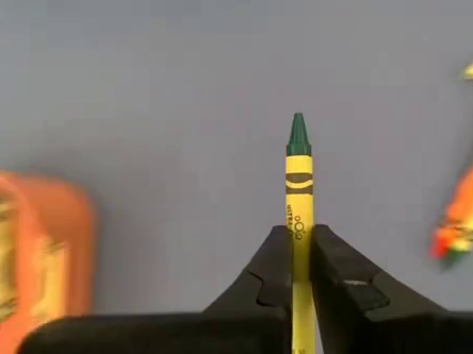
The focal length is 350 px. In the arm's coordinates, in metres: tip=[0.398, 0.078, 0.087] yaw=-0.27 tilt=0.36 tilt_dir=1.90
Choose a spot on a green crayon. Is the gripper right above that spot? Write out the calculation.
Green crayon: at (297, 214)
Going straight down, the gripper lands at: (319, 213)
Gap right in the picture ≈ 0.000 m
Gap up in the picture ≈ 0.011 m
Picture right, in the arm's axes = (cos(yaw), sin(yaw)) = (cos(-0.27), sin(-0.27)) = (0.964, -0.267)
Picture up, in the arm's axes = (-sin(yaw), cos(yaw)) = (0.267, 0.964)
Move = gap right × picture right + gap up × picture up = 0.000 × (0.964, -0.267) + 0.011 × (0.267, 0.964) = (0.003, 0.011) m
New position = tip + move = (0.398, 0.078) + (0.003, 0.011) = (0.401, 0.089) m
Length of the move = √(0.003² + 0.011²) = 0.011 m
Lined up (within 0.02 m)? 0.011 < 0.02, so yes
